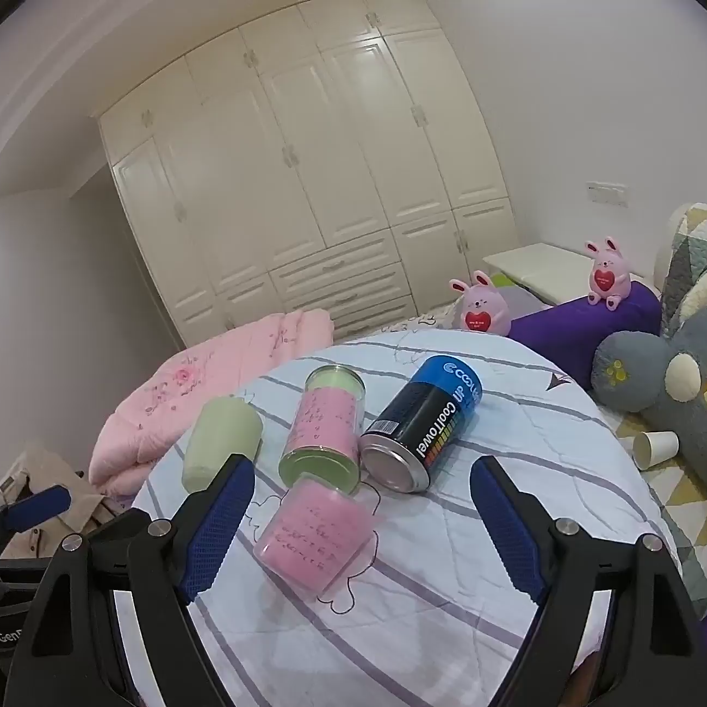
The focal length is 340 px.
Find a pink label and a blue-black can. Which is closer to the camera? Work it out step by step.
Pink label: pixel (325, 421), depth ≈ 27.6 cm
Blue-black can: pixel (400, 447), depth ≈ 22.9 cm
Depths: 22.9 < 27.6
Closer to the camera: blue-black can
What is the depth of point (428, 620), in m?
0.157
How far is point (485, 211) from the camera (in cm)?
181.6
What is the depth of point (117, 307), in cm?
259.4
